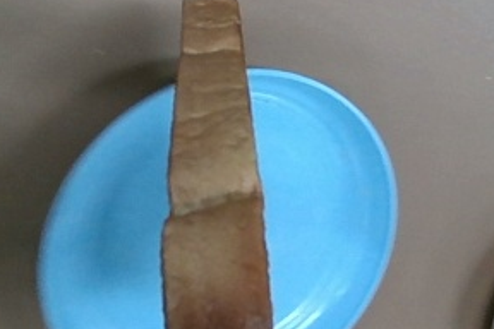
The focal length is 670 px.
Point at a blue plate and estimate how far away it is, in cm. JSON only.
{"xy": [309, 216], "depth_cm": 39.5}
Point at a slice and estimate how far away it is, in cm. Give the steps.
Position in the image: (218, 233)
Opposite edges: (161, 263), (267, 257)
Apparent size = √((267 − 161)² + (263 − 257)²) = 106 px
Physical size ≈ 1.8 cm
Depth = focal length × physical size / apparent size = 670 × 1.8 / 106 = 11.4 cm
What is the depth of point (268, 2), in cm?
35.0
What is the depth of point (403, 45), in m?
0.396
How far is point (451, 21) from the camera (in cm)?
40.6
